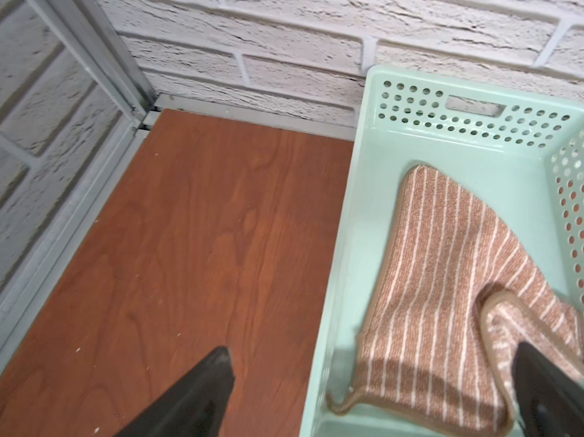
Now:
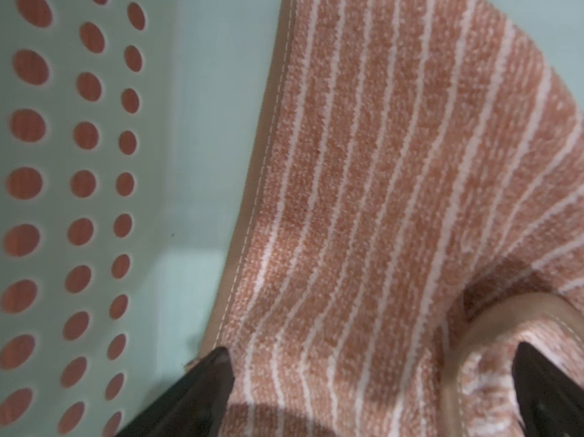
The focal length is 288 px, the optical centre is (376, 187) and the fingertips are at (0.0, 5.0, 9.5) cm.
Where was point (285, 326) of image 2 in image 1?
[410, 308]
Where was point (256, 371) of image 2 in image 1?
[396, 331]
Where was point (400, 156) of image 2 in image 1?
[452, 241]
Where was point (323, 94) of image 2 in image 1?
[416, 221]
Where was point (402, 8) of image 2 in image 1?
[448, 196]
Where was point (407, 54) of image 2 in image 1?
[451, 209]
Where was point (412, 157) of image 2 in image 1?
[457, 240]
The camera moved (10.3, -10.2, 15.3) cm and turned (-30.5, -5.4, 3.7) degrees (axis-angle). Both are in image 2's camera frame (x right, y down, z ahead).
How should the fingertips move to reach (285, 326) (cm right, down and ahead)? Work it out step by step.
In image 1: (410, 308)
Lens distortion: small
Without the rotation = (410, 308) rotated by (30.5, 5.4, -3.7) degrees = (438, 145)
Parallax in y = 145 − 326 = -181 px
Pixels from centre = 145 − 187 = -42 px
Depth = (focal length × move down − pixels from centre × move ahead) ÷ parallax = (288 × (-10.2) − (-42) × 15.3) ÷ (-181) = (-2937.6 − (-642.6)) ÷ (-181) = -2295 ÷ (-181) = 12.7 cm
Right of the camera ≈ -4.0 cm
Down from the camera ≈ 5.7 cm
From the fingertips = (right, down, depth) − fingertips = (-4.0, 5.7, 12.7) − (0.0, 5.0, 9.5) = (-4.0, 0.7, 3.2) cm
Between the fingers? no
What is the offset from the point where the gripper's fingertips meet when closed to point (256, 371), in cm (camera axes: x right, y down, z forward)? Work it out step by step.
In image 1: (396, 331)
Lens distortion: small
Without the rotation = (396, 331) rotated by (30.5, 5.4, -3.7) degrees = (424, 166)
Parallax in y = 166 − 371 = -205 px
Pixels from centre = 166 − 187 = -21 px
Depth = (focal length × move down − pixels from centre × move ahead) ÷ parallax = (288 × (-10.2) − (-21) × 15.3) ÷ (-205) = (-2937.6 − (-321.3)) ÷ (-205) = -2616.3 ÷ (-205) = 12.8 cm
Right of the camera ≈ -5.3 cm
Down from the camera ≈ 7.7 cm
From the fingertips = (right, down, depth) − fingertips = (-5.3, 7.7, 12.8) − (0.0, 5.0, 9.5) = (-5.3, 2.7, 3.3) cm
Between the fingers? no
